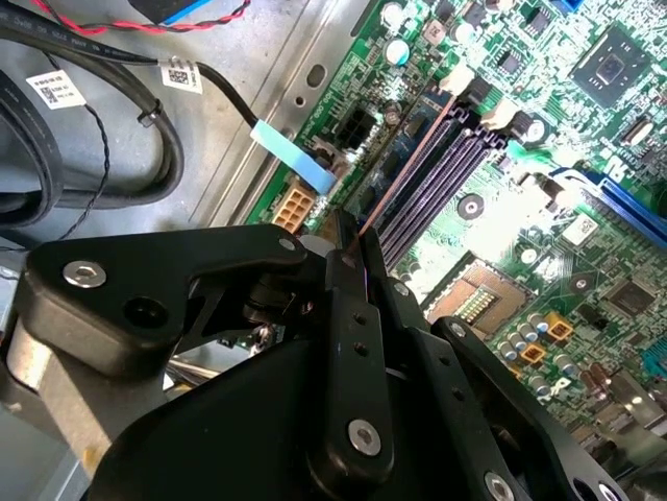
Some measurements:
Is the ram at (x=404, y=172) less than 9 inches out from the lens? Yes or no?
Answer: Yes
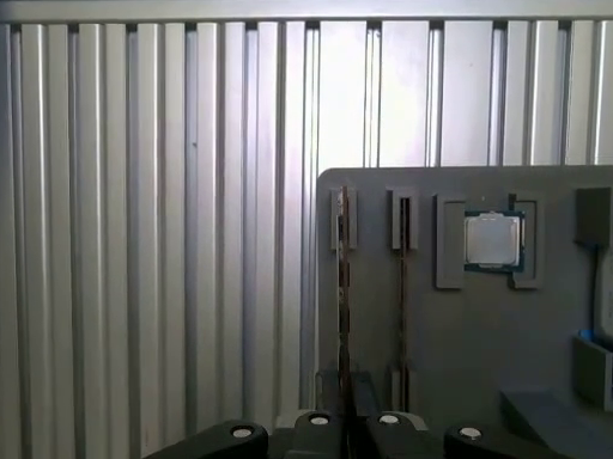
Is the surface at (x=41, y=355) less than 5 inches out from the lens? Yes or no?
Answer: No
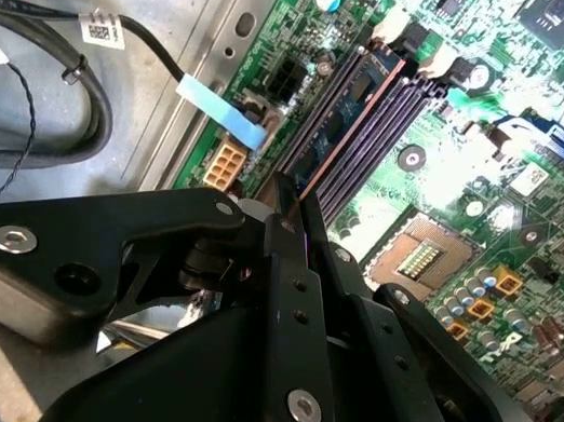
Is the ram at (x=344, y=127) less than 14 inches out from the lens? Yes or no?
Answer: Yes
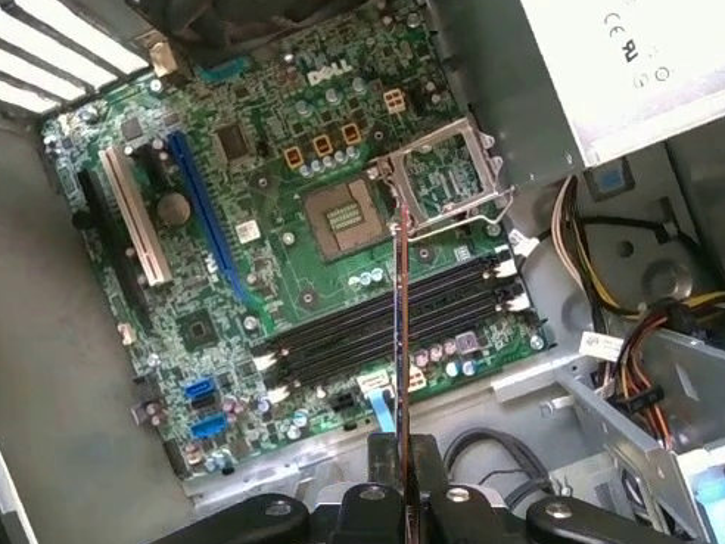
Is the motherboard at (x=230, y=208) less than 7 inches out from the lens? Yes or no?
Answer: No
